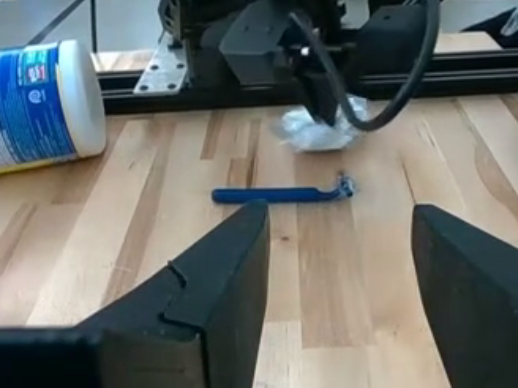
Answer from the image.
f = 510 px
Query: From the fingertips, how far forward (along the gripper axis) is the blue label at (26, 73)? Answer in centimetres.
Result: 31cm more.
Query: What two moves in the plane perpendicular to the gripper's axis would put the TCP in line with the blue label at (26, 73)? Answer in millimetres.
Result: The gripper should go 232mm left and 40mm down.
